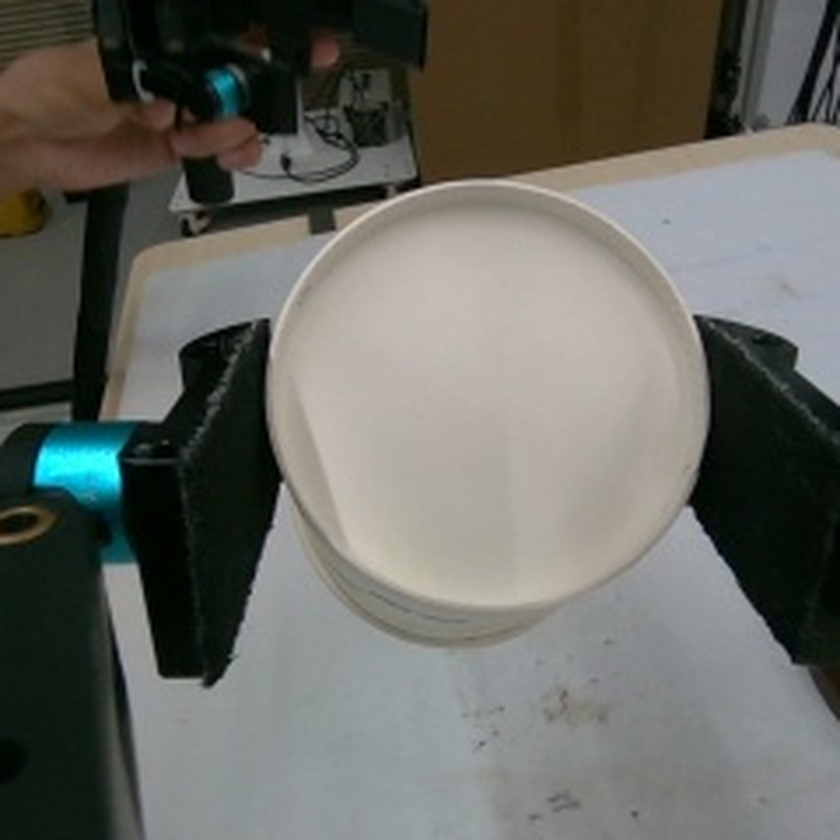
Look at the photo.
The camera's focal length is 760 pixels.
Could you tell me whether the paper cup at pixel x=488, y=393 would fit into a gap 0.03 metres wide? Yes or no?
no
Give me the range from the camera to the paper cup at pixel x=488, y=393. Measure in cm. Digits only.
10.4
